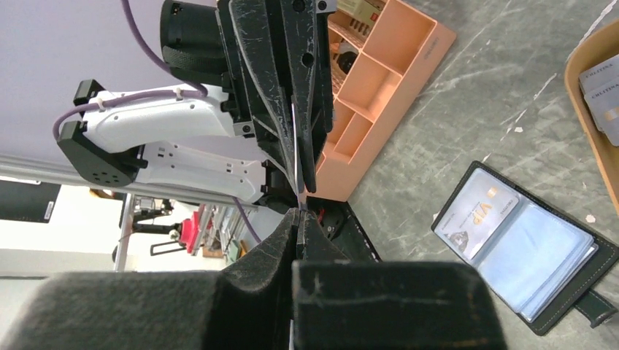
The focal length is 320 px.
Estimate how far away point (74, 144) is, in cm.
35.4
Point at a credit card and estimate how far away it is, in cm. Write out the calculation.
Location: (484, 203)
Edge pixels: (451, 243), (500, 182)
Span in pixels = √((500 - 451)² + (243 - 182)²) = 78 px
True span ≈ 9.0 cm
Distance from the camera = focal length × true span / span in pixels = 320 × 9.0 / 78 = 36.9 cm
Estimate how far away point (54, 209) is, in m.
0.90
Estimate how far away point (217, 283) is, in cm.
3.4
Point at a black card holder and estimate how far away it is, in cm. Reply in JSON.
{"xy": [579, 297], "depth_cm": 27.0}
